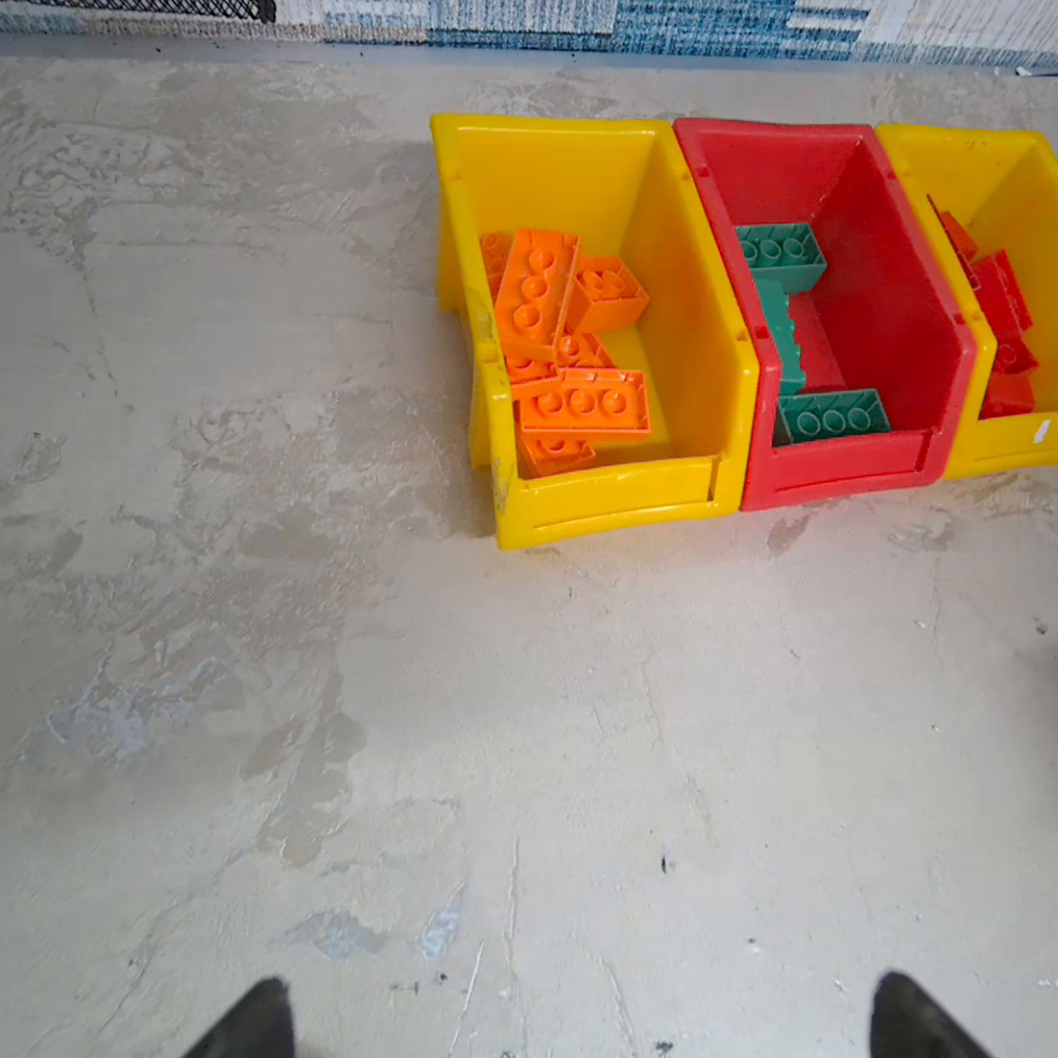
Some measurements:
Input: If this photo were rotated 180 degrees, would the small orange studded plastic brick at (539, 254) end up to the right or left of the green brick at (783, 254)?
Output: right
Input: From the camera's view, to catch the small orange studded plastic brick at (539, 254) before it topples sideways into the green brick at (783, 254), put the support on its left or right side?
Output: right
